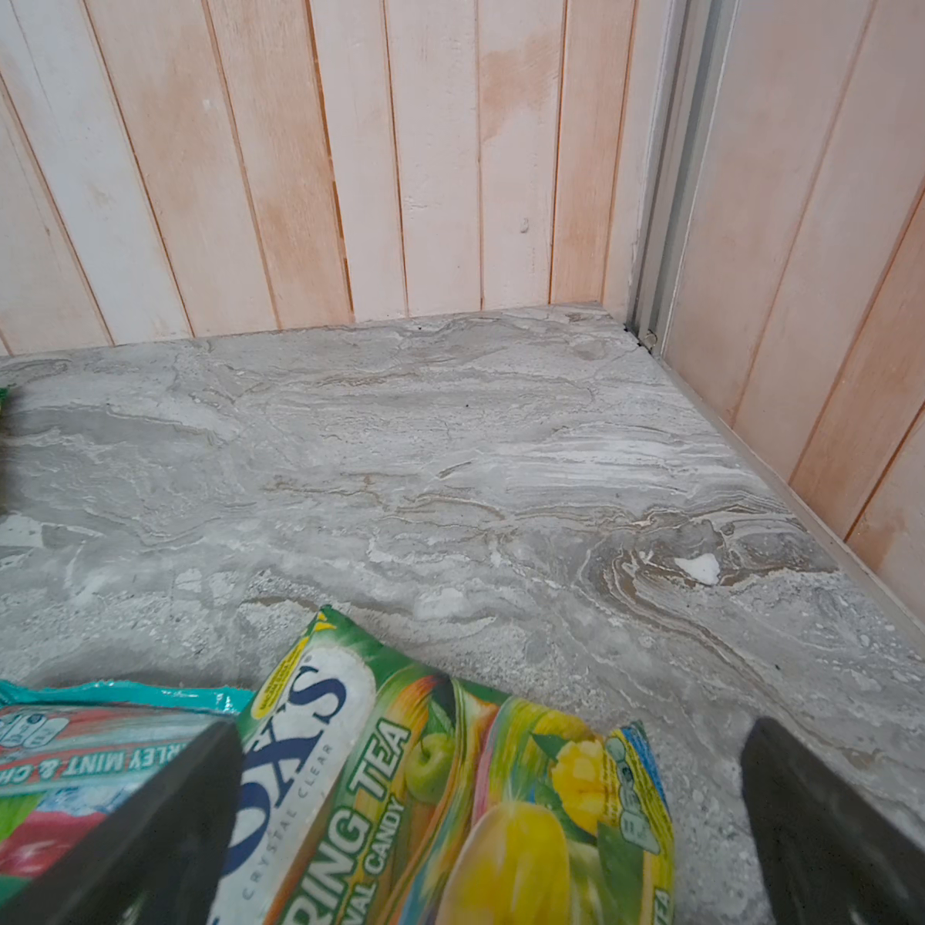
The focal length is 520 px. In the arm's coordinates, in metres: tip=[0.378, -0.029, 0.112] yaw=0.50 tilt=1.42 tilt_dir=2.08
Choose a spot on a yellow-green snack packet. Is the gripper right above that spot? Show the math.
Yellow-green snack packet: at (435, 801)
Where the gripper would land: (489, 886)
Offset right in the picture ≈ -0.017 m
Offset up in the picture ≈ 0.022 m
Picture right, in the arm's axes = (cos(yaw), sin(yaw)) = (cos(0.50), sin(0.50)) = (0.878, 0.479)
Picture up, in the arm's axes = (-sin(yaw), cos(yaw)) = (-0.479, 0.878)
Move = offset right * picture right + offset up * picture up = -0.017 * (0.878, 0.479) + 0.022 * (-0.479, 0.878) = (-0.025, 0.011) m
New position = tip + move = (0.378, -0.029) + (-0.025, 0.011) = (0.353, -0.018) m
Distance to move = sqrt((-0.025)^2 + 0.011^2) = 0.027 m
Lined up (within 0.02 m)? 0.027 >= 0.02, so no
